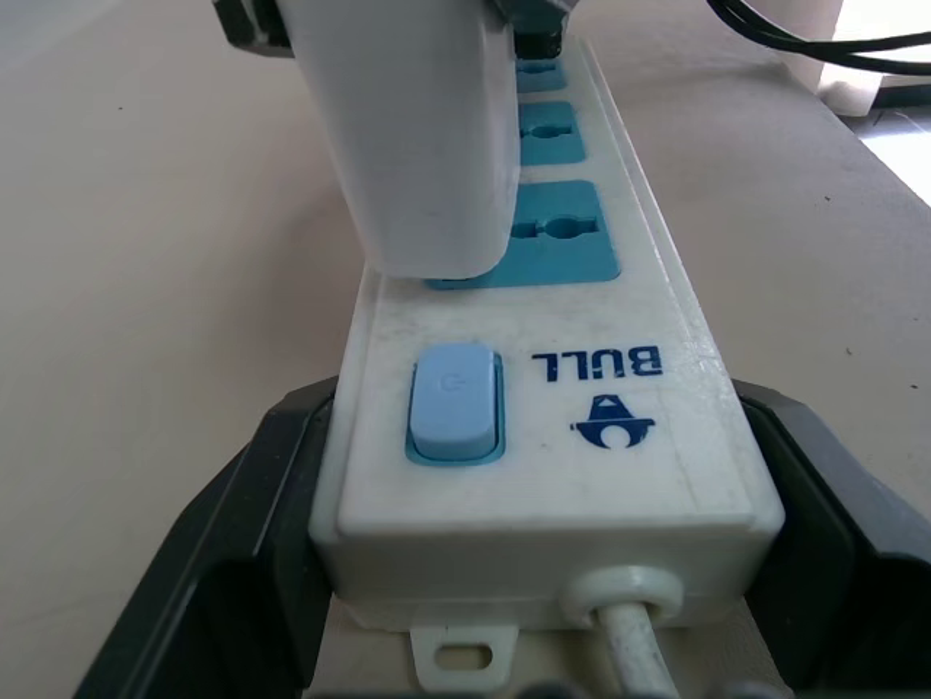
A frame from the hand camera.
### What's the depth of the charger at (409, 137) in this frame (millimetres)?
Approximately 65 mm

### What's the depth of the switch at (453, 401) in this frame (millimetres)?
Approximately 72 mm

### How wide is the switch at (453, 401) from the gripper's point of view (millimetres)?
Approximately 11 mm

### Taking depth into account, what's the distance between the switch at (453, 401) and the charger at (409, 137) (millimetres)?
Approximately 32 mm

